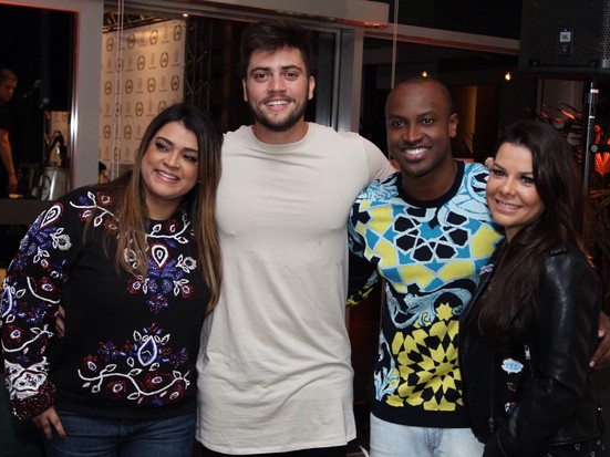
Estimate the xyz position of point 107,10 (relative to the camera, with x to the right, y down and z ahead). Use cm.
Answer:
(-99, -109, 466)

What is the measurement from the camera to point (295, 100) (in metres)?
2.63

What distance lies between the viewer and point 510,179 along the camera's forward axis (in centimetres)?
220

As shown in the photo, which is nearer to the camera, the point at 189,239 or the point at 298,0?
the point at 189,239

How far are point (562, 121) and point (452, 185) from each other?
3.46m

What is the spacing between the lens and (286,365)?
2.57 metres

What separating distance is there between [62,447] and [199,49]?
302 centimetres

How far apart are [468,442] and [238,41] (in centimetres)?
319

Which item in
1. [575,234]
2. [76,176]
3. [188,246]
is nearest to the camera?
[575,234]

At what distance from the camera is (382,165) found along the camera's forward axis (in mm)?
2857

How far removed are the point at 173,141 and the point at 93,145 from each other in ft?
7.33

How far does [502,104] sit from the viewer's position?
6.27 metres

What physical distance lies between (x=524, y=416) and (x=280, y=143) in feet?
3.36

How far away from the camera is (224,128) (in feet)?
17.2

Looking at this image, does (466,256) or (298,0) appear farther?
(298,0)

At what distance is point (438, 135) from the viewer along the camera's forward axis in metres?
2.62

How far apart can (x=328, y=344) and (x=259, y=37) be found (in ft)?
2.94

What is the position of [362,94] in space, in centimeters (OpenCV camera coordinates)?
(34, -80, 555)

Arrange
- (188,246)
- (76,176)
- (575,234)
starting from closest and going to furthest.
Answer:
(575,234) < (188,246) < (76,176)

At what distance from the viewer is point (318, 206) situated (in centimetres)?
261

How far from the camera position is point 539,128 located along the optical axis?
7.19 ft

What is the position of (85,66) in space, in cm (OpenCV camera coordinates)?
(-108, -80, 459)

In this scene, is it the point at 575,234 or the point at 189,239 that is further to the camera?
the point at 189,239
